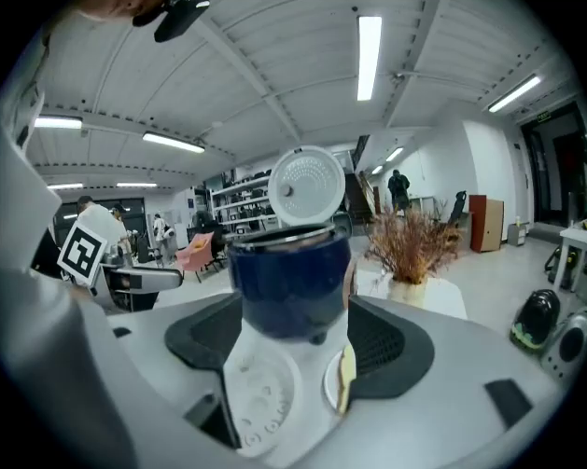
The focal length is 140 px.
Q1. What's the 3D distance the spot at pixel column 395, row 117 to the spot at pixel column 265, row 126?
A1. 2.73 m

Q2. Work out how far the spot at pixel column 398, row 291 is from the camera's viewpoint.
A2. 0.27 m

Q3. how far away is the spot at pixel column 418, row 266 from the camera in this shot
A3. 0.22 m

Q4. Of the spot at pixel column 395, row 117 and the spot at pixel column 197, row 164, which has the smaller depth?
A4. the spot at pixel column 395, row 117

